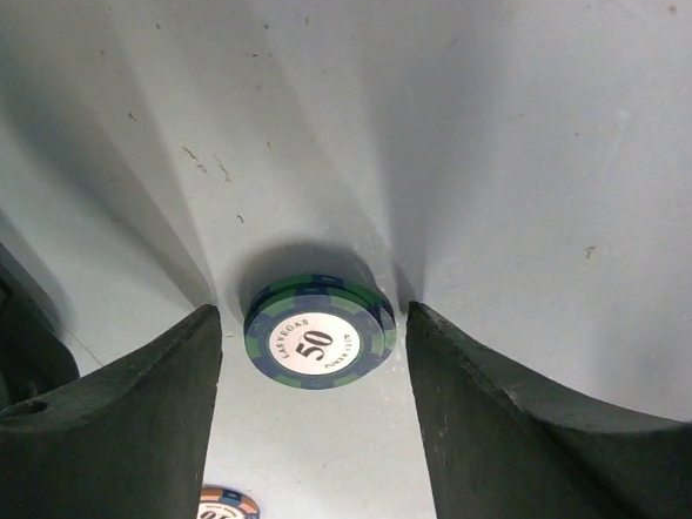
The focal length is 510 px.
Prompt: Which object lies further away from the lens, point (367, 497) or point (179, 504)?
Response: Point (367, 497) is the farther one.

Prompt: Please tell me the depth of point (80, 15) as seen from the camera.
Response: About 9.7 cm.

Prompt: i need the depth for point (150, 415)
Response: 8.3 cm.

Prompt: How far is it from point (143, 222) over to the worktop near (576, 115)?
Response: roughly 10.7 cm

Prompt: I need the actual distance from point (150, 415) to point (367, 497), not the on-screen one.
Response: About 16.1 cm, straight-line.

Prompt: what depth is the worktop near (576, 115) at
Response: Roughly 11.6 cm.

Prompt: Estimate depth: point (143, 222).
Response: Around 12.8 cm.

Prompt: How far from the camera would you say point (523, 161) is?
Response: 12.3 cm from the camera.

